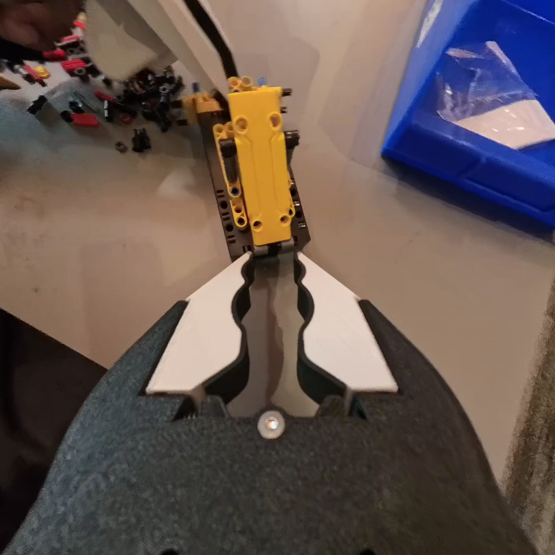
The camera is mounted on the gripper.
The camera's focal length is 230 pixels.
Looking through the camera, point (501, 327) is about 19.1 centimeters away.
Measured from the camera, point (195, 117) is 16.7 centimeters away.
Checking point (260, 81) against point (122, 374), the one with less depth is point (122, 374).
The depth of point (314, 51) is 22.4 centimeters.
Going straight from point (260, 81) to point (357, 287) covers 20.2 centimeters.
